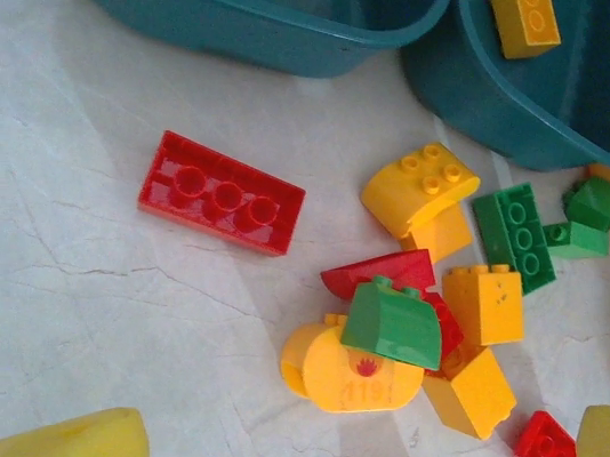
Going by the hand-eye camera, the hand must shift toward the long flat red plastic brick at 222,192 up.
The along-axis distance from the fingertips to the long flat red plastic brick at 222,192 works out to 5 inches.
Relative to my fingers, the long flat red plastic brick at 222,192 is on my left.
